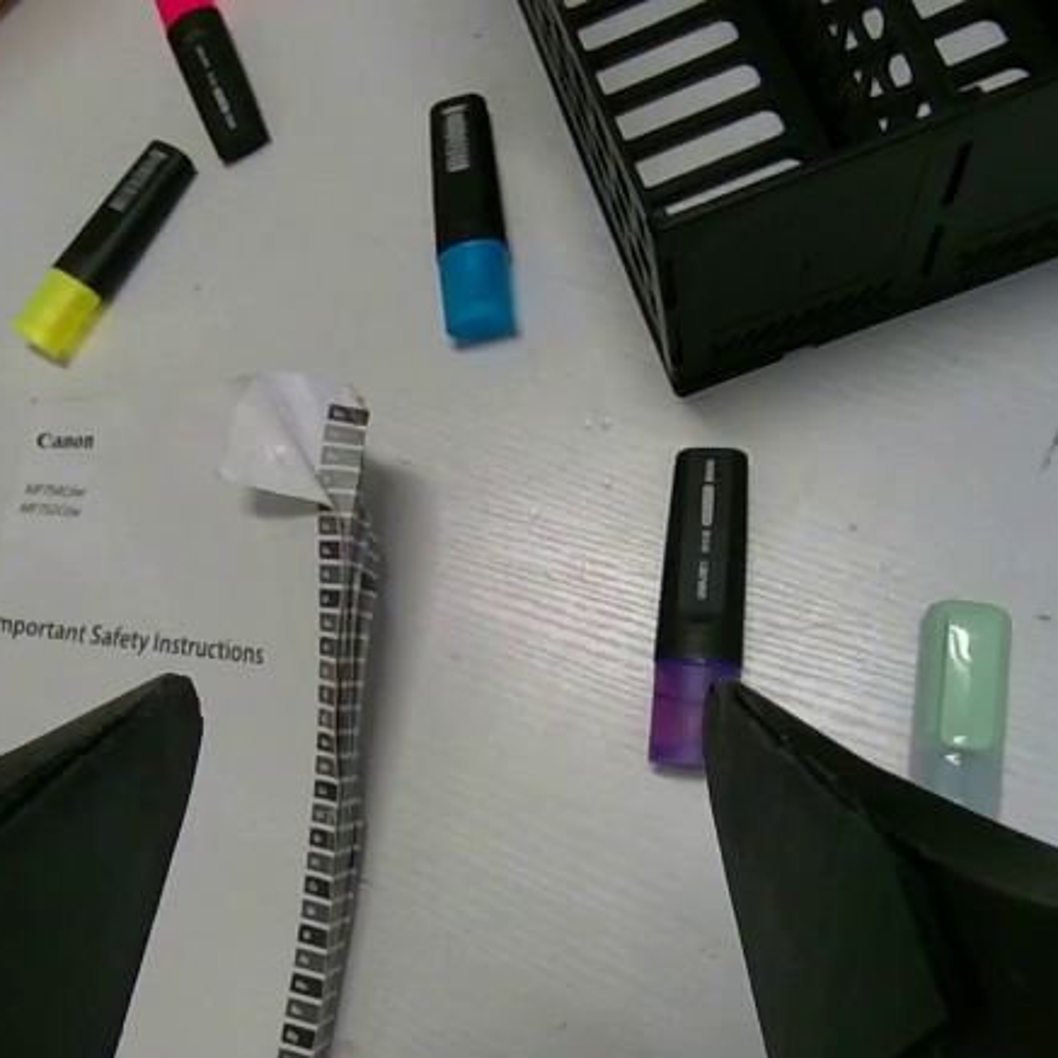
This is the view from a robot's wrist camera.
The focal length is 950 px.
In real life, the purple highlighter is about 10.6 cm long.
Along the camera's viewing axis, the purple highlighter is 30.0 cm out.
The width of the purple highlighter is 2.6 cm.
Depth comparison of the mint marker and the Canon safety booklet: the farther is the Canon safety booklet.
